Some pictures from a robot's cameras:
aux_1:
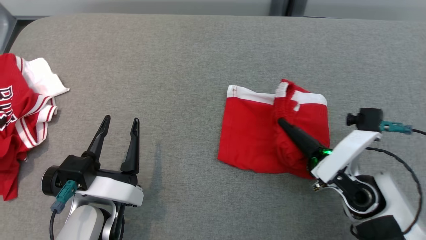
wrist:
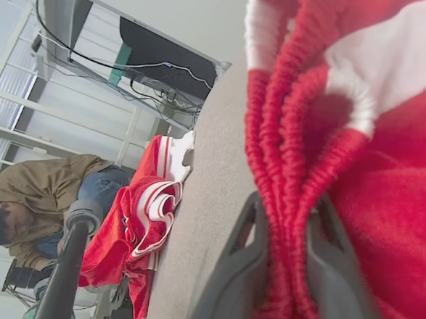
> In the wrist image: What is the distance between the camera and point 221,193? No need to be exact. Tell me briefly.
371 millimeters, roughly.
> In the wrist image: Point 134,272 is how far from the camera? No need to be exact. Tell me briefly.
Depth: 539 millimeters.
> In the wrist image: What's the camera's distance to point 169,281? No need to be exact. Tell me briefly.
Depth: 453 millimeters.
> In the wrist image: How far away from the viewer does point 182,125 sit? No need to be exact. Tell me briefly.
That's 2272 millimeters.
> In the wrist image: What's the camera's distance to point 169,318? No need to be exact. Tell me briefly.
Somewhere near 413 millimeters.
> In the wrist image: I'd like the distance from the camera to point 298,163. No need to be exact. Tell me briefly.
I'd say 93 millimeters.
